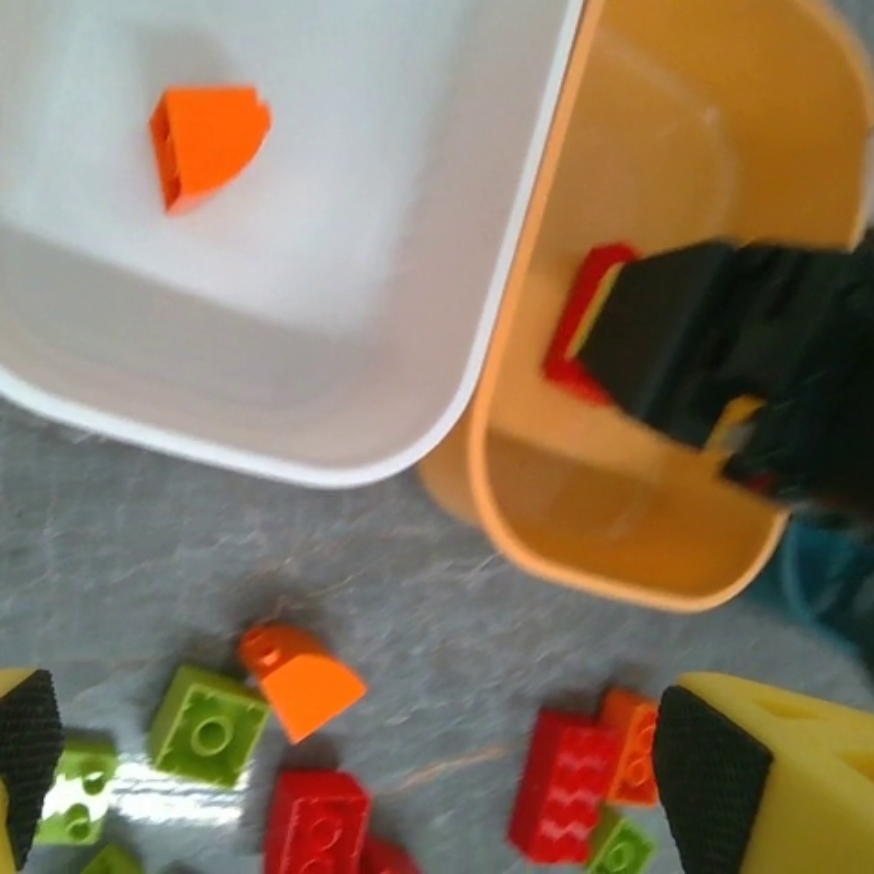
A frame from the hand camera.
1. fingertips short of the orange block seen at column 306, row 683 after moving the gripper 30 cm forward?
nope
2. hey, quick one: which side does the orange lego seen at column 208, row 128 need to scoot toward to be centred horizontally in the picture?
right
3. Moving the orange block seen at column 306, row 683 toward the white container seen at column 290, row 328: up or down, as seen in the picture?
up
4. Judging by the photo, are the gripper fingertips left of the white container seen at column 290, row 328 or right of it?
right
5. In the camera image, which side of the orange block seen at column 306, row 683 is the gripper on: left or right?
right
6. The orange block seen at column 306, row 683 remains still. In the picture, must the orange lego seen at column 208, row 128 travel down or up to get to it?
down
